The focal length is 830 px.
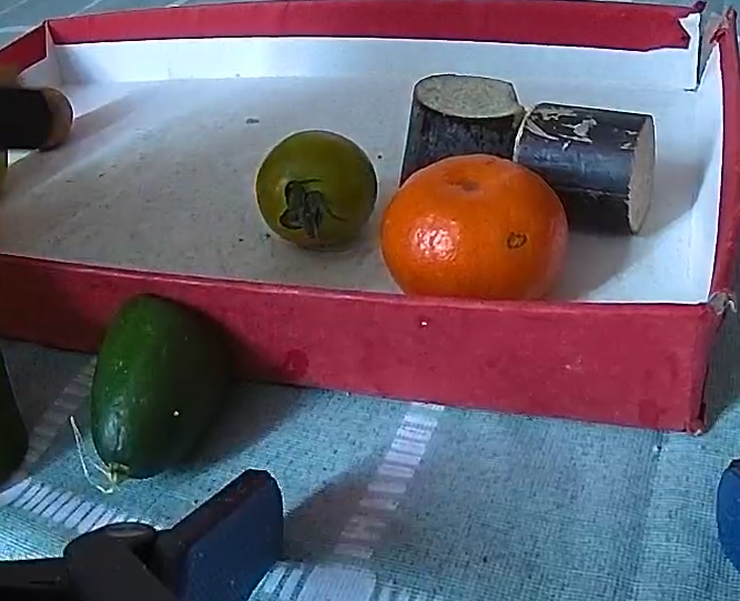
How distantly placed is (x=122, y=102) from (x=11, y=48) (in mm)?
71

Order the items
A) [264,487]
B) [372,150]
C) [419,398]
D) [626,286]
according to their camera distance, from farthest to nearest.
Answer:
[372,150] > [626,286] > [419,398] > [264,487]

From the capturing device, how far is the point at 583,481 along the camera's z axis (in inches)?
6.54

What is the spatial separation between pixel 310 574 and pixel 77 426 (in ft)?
0.258

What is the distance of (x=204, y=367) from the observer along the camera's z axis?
18.3 cm

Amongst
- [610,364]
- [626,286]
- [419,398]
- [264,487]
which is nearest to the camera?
[264,487]

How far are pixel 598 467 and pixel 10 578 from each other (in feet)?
0.401

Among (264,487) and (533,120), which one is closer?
(264,487)

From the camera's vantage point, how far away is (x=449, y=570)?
15.2 cm

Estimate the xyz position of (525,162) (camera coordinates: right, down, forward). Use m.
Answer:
(0.042, -0.038, 0.222)

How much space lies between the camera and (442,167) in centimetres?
20.6

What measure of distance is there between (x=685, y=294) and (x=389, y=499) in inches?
3.78

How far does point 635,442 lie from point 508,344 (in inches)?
1.46

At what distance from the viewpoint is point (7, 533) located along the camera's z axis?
0.173 metres

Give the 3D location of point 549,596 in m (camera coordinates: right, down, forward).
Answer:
(0.032, 0.055, 0.145)

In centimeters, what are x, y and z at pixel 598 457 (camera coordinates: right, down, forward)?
(4.8, 3.4, 17.0)

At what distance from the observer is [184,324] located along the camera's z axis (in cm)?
18.3

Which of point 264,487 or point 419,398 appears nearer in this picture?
point 264,487

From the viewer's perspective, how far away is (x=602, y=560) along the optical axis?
0.149 metres

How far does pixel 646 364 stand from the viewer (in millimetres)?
160

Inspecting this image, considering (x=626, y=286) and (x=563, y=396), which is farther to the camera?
(x=626, y=286)

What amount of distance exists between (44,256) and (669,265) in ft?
0.649

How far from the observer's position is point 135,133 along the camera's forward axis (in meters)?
0.330
